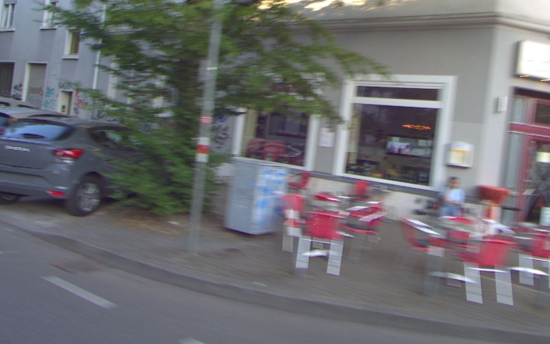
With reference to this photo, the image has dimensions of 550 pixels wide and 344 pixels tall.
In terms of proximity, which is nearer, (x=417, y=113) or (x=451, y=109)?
(x=451, y=109)

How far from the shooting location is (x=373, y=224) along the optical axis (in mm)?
6502

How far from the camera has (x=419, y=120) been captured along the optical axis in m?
15.6

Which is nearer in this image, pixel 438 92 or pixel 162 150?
pixel 162 150

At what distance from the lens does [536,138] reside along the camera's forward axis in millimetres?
9624

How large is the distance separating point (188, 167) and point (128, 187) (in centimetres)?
93

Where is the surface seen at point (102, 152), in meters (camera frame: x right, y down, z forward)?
(-2.83, -0.32, 7.81)

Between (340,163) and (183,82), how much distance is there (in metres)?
5.06

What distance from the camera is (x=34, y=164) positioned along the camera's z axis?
7185 mm

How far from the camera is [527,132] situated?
955 centimetres

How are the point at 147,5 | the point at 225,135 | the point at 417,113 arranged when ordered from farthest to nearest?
the point at 417,113
the point at 225,135
the point at 147,5

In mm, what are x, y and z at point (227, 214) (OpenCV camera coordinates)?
(-844, 746, 8384)

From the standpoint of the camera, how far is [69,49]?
19.1m

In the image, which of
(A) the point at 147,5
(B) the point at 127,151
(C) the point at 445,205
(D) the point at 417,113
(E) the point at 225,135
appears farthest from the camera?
(D) the point at 417,113

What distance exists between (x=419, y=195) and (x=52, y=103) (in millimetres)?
15906

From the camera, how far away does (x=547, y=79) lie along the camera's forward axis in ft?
29.7

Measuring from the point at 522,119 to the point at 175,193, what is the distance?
295 inches

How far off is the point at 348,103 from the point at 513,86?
3.84 metres

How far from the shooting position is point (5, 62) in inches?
879

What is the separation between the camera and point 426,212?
982 cm

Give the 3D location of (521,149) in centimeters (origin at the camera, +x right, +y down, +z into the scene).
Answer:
(552, -48, 958)

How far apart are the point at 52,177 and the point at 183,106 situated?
219 cm
